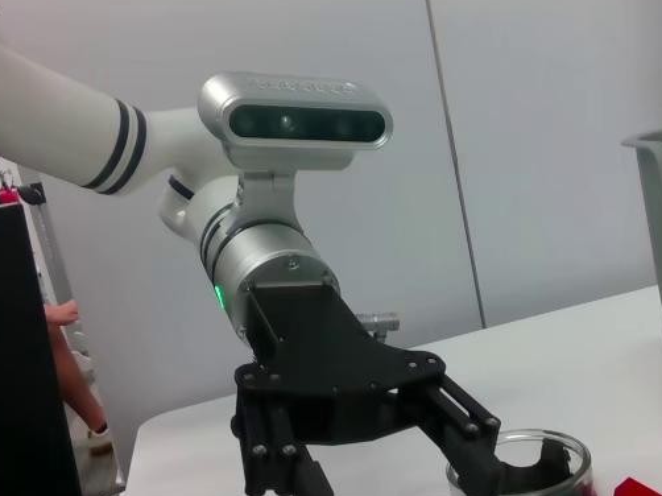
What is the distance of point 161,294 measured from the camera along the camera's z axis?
2.770 feet

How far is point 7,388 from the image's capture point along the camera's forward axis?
67.1cm

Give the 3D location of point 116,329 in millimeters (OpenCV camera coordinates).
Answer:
(-222, 84, 847)

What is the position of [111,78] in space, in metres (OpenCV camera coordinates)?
(-0.217, -0.168, 0.806)

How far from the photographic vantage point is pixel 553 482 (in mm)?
441

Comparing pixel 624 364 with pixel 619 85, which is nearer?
pixel 624 364

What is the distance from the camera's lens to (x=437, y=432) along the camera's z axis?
1.133 ft

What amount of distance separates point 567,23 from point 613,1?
5.2 centimetres

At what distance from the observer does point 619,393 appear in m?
0.612

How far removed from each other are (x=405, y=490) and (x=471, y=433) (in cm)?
23.5

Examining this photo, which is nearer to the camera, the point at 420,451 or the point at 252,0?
the point at 420,451

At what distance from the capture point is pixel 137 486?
66.0cm

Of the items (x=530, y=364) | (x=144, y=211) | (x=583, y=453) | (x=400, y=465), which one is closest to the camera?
(x=583, y=453)

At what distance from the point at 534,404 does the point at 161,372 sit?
41.0cm

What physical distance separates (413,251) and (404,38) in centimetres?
22.4

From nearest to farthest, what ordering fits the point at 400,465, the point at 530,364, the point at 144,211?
the point at 400,465 → the point at 530,364 → the point at 144,211

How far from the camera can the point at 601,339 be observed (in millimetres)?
730

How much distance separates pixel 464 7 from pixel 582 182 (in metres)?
0.227

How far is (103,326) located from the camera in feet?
2.775

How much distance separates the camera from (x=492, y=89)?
83.8 cm

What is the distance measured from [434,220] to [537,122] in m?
0.152

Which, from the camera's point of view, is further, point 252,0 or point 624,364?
point 252,0

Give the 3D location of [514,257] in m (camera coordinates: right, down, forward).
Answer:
(0.203, 0.011, 0.874)
